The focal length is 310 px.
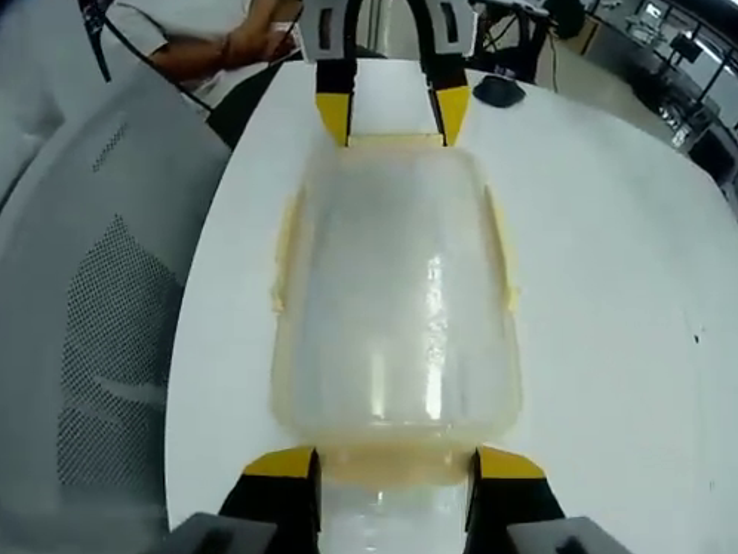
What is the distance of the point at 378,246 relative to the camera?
0.680 feet

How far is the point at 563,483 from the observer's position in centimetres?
17.5

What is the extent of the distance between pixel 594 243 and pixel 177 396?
43.6 centimetres

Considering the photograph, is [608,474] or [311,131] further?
[311,131]

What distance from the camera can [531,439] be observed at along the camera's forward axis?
0.20 meters

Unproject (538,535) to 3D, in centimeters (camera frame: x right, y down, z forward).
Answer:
(3.6, 5.5, 4.2)

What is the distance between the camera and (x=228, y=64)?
58.5cm

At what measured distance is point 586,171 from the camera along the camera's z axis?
342 millimetres

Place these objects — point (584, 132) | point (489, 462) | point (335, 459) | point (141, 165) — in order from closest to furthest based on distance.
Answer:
1. point (489, 462)
2. point (335, 459)
3. point (141, 165)
4. point (584, 132)

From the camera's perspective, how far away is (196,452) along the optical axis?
184mm

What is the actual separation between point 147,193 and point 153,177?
18 millimetres

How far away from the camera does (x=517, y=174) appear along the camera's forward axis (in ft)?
1.05

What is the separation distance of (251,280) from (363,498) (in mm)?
191

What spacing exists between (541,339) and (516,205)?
0.15m

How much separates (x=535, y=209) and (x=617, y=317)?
0.15 m

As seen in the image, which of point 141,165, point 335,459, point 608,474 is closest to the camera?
point 335,459

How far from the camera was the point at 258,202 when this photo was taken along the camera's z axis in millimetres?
288

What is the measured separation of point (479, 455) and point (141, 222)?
0.32 metres

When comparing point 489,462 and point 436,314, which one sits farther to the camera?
point 436,314

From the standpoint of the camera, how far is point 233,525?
4.9 cm

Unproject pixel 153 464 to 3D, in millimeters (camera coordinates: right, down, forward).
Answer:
(-196, 161, 191)

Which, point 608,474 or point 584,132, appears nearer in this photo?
point 608,474

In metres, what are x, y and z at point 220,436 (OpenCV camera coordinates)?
(-0.113, 0.116, 0.192)
